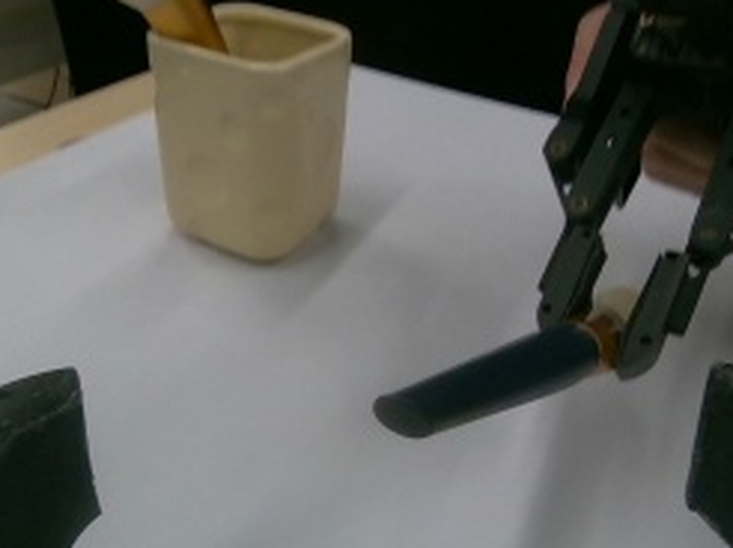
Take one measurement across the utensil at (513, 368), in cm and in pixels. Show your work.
True span ≈ 1.5 cm
Edges: (504, 349), (528, 400)
Span in the image = √((528 − 504)² + (400 − 349)²) = 56 px
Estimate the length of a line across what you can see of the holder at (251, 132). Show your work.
True span ≈ 9.7 cm
Edges: (156, 126), (344, 126)
Span in the image = 344 − 156 = 188 px
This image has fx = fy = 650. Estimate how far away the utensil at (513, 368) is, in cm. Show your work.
Distance from the camera = focal length × true span ÷ span in the image = 650 × 1.5 ÷ 56 = 17.4 cm
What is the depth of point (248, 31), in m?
0.354
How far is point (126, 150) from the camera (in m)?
0.448
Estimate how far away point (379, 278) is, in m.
0.357
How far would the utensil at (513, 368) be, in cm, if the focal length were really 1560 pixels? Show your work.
Distance from the camera = focal length × true span ÷ span in the image = 1560 × 1.5 ÷ 56 = 41.8 cm
